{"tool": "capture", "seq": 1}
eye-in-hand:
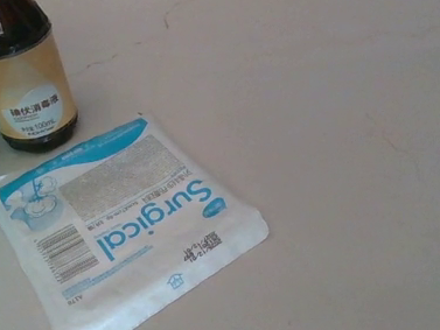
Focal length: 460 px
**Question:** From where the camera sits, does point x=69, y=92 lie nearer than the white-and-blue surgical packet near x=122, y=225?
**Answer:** No.

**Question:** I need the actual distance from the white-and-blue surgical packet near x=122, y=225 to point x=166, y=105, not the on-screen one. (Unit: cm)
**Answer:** The vector from the white-and-blue surgical packet near x=122, y=225 to point x=166, y=105 has a length of 9.0cm.

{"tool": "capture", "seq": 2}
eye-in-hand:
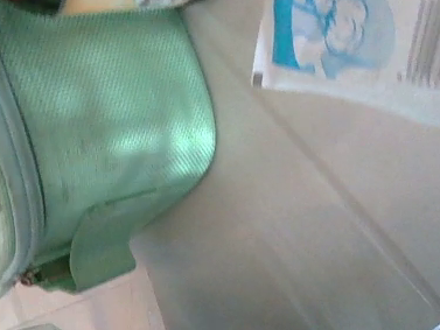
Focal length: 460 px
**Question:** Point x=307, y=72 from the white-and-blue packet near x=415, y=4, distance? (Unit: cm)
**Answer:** The actual distance between point x=307, y=72 and the white-and-blue packet near x=415, y=4 is close to 3.6cm.

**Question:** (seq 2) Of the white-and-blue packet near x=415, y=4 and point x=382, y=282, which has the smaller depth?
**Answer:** Depth-wise, of the white-and-blue packet near x=415, y=4 and point x=382, y=282, the nearer is the white-and-blue packet near x=415, y=4.

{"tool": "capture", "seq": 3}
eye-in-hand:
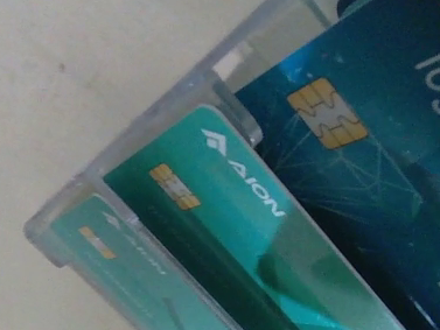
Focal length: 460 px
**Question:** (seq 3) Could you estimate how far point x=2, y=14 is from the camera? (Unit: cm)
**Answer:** In camera coordinates, point x=2, y=14 has a depth of 12.5cm.

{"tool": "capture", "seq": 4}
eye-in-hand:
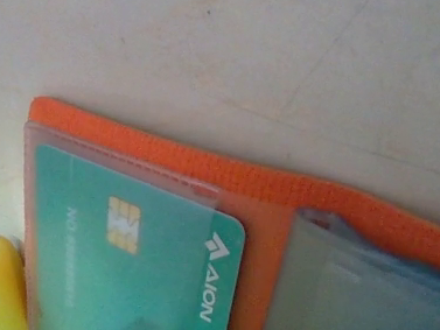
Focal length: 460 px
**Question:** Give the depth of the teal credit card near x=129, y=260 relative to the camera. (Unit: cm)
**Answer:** Looking through the camera, the teal credit card near x=129, y=260 is about 9.4cm away.

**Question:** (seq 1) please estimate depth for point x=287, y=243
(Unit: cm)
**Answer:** Along the camera's viewing axis, point x=287, y=243 is 19.6cm out.

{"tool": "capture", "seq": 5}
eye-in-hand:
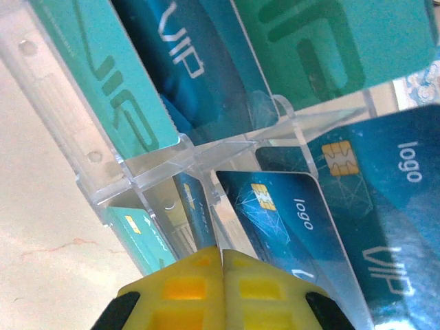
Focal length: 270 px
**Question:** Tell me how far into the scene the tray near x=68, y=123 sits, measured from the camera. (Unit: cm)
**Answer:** The tray near x=68, y=123 appears at a camera distance of 14.0cm.

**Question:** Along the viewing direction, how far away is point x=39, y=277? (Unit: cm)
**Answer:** From the look of it, point x=39, y=277 is 15.1cm from the camera.

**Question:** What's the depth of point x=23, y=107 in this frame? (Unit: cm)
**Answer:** Point x=23, y=107 is at a depth of 13.6cm.

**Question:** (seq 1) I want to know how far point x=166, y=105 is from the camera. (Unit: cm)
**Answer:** Relative to the camera, point x=166, y=105 sits at a depth of 26.5cm.

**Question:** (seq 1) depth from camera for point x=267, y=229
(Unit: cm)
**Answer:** From the look of it, point x=267, y=229 is 19.9cm from the camera.

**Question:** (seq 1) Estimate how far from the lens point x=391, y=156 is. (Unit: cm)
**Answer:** The z-distance from the camera to point x=391, y=156 is 23.0cm.

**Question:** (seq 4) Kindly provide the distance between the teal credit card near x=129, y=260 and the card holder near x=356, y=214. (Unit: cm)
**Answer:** Straight-line distance, the teal credit card near x=129, y=260 to the card holder near x=356, y=214: 4.7cm.

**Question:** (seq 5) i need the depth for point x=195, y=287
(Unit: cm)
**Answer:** The camera sees point x=195, y=287 at a depth of 7.3cm.

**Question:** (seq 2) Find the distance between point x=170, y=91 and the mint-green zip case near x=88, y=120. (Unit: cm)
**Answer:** The straight-line distance between point x=170, y=91 and the mint-green zip case near x=88, y=120 is 3.6cm.

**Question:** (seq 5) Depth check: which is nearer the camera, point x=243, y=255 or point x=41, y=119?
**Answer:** Between point x=243, y=255 and point x=41, y=119, the one closer to the camera is point x=243, y=255.

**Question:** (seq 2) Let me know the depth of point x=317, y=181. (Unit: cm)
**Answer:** Point x=317, y=181 appears at a camera distance of 15.1cm.

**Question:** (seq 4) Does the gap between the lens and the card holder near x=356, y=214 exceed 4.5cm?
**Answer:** Yes.

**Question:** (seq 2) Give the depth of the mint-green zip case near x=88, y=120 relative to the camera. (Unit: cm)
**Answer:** The camera is separated from the mint-green zip case near x=88, y=120 by 15.8cm.

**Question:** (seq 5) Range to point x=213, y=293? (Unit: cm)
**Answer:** The distance between the camera and point x=213, y=293 comes out to 6.4cm.

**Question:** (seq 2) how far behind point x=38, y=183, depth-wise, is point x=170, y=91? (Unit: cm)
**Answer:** From the viewpoint, point x=170, y=91 is farther than point x=38, y=183 by approximately 3.1cm.

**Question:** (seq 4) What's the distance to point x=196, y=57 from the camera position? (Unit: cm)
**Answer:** In camera coordinates, point x=196, y=57 has a depth of 8.5cm.

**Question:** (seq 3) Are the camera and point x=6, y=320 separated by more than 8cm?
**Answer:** Yes.

